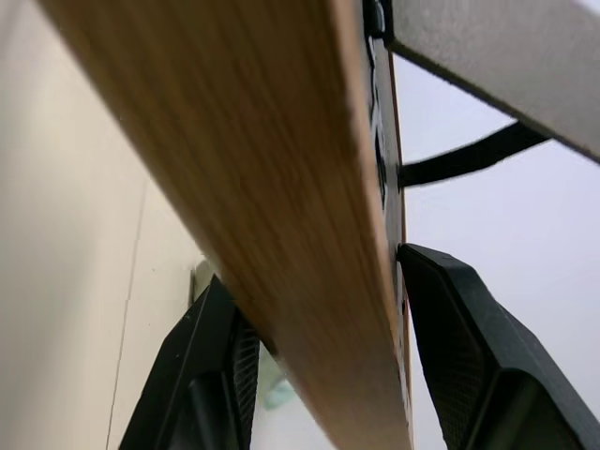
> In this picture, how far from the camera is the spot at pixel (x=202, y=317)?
6.9cm
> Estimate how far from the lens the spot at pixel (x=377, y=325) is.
6.1cm
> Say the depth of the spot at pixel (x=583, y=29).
6.1cm
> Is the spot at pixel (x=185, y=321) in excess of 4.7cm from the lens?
yes
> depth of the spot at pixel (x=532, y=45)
6.1cm
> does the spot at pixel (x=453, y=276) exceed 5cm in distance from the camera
yes
